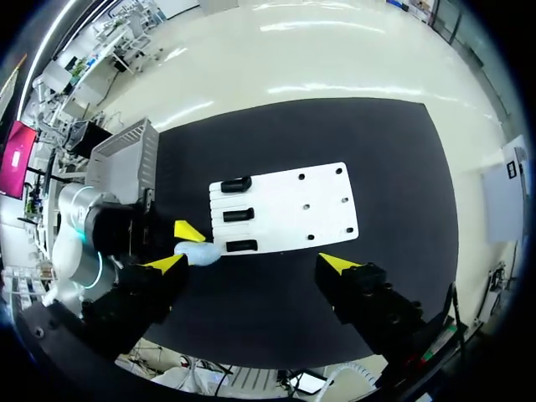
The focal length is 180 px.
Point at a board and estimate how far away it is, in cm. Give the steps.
Location: (293, 205)
Edge pixels: (276, 172), (288, 250)
Apparent size = √((288 − 276)² + (250 − 172)²) = 79 px
True size ≈ 15.8 cm
Distance from the camera = focal length × true size ÷ apparent size = 180 × 15.8 ÷ 79 = 36.0 cm
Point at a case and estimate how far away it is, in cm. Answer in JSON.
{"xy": [199, 252], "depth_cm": 18.3}
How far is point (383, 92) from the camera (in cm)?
108.9
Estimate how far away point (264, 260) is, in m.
0.340
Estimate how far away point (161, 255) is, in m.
0.385
